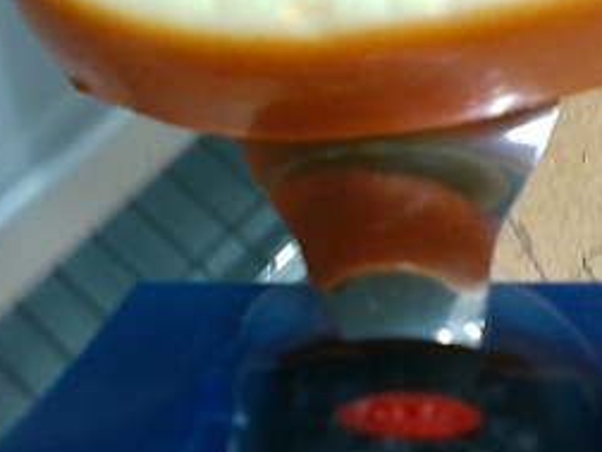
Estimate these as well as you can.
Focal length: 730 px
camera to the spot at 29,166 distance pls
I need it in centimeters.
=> Maybe 15.7 cm.
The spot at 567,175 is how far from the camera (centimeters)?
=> 40.9 cm from the camera.
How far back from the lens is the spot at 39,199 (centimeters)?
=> I'd say 16.0 cm.
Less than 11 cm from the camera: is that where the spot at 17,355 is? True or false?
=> false
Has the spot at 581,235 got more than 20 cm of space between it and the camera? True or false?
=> true
